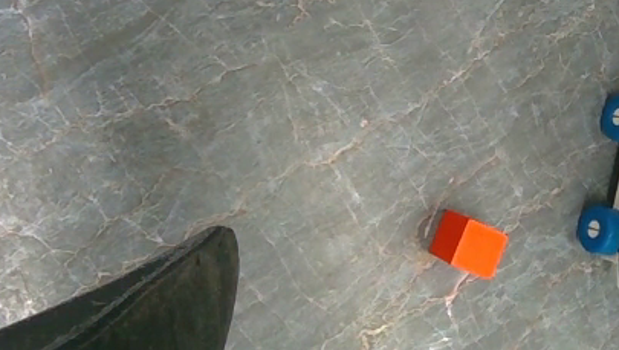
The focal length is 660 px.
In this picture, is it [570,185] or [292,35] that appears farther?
[570,185]

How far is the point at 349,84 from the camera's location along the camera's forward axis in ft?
1.017

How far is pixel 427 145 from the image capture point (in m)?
0.326

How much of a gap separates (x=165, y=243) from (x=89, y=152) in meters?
0.049

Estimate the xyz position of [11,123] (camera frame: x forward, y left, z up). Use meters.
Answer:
(0.276, 0.111, 0.020)

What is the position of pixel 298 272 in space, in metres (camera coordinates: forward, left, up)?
(0.316, 0.004, -0.046)

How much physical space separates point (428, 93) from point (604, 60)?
0.112 m

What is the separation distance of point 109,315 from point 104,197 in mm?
197

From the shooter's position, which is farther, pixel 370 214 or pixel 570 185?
pixel 570 185

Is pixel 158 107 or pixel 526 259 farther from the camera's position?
pixel 526 259

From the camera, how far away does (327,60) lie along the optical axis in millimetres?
306

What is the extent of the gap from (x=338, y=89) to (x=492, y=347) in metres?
0.165

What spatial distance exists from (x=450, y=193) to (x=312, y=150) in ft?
0.250

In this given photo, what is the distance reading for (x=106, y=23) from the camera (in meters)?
0.279

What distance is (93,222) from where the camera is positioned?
0.289 m

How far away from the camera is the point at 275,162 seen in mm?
306

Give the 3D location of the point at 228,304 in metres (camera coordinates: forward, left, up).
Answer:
(0.147, 0.016, -0.028)

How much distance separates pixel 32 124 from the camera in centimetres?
27.8

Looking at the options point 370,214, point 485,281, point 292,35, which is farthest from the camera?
point 485,281

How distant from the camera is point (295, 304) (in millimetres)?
318

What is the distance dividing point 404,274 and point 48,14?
19.3cm

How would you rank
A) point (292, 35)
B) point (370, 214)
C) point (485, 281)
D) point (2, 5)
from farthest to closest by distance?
1. point (485, 281)
2. point (370, 214)
3. point (292, 35)
4. point (2, 5)

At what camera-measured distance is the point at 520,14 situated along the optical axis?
12.99 inches
